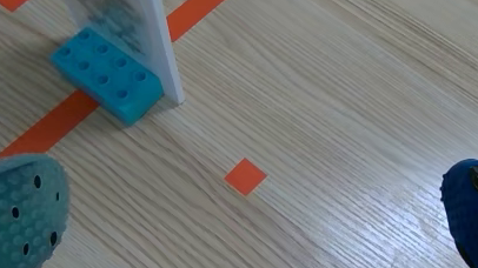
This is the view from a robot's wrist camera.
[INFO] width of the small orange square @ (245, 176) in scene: 19 millimeters.
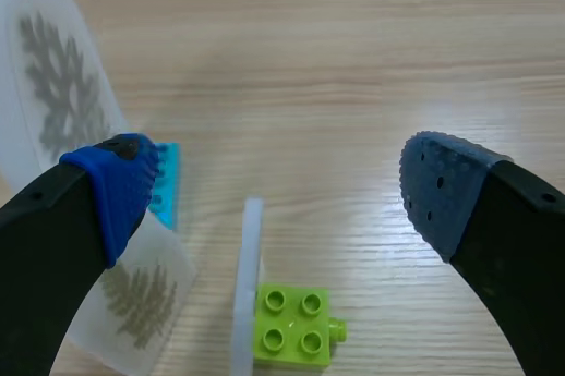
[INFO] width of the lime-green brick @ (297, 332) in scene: 39 millimeters.
